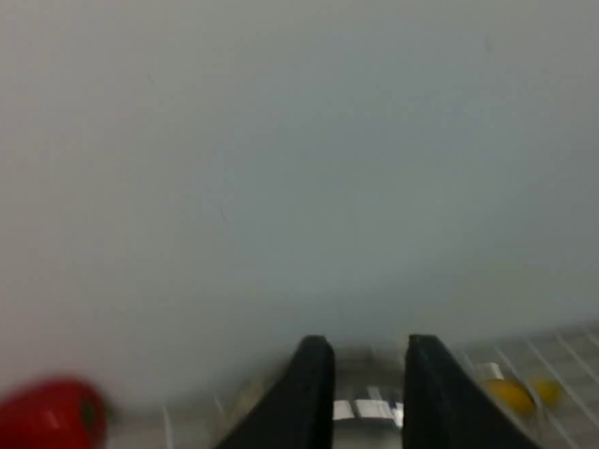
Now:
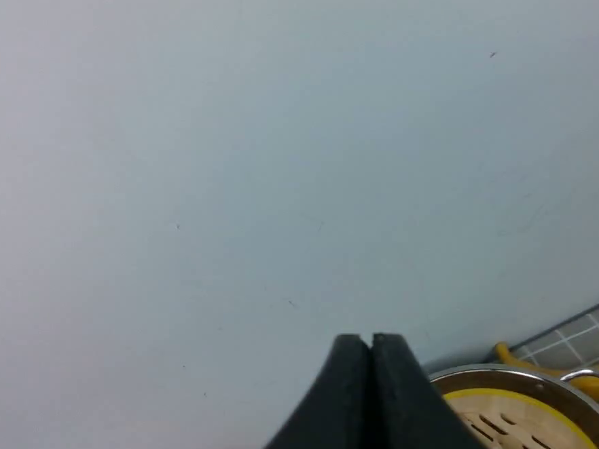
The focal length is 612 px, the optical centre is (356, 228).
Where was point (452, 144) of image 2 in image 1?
[491, 151]
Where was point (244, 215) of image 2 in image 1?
[283, 129]
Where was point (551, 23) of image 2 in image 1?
out of view
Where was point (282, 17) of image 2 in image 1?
out of view
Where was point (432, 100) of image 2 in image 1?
[490, 92]
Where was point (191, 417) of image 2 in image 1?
[130, 360]
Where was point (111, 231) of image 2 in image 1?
[156, 80]
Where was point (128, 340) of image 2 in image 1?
[113, 222]
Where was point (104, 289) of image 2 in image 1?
[119, 145]
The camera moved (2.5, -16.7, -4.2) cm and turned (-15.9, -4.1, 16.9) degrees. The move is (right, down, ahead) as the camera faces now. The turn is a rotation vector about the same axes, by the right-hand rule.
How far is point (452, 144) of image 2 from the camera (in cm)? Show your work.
In image 1: (491, 151)
Lens distortion: small
Without the rotation = (491, 151) rotated by (15.9, 4.1, -16.9) degrees = (493, -82)
Disparity in y = -82 - 144 = -226 px
Pixels from centre = -82 - 228 = -310 px
Depth = (focal length * move down - pixels from centre * move ahead) / disparity = (612 * (-16.7) - (-310) * (-4.2)) / (-226) = (-10220.4 - 1302) / (-226) = -11522.4 / (-226) = 51.0 cm
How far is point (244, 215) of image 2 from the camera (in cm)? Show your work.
In image 1: (283, 129)
Lens distortion: small
Without the rotation = (283, 129) rotated by (15.9, 4.1, -16.9) degrees = (269, -32)
Disparity in y = -32 - 215 = -247 px
Pixels from centre = -32 - 228 = -260 px
Depth = (focal length * move down - pixels from centre * move ahead) / disparity = (612 * (-16.7) - (-260) * (-4.2)) / (-247) = (-10220.4 - 1092) / (-247) = -11312.4 / (-247) = 45.8 cm
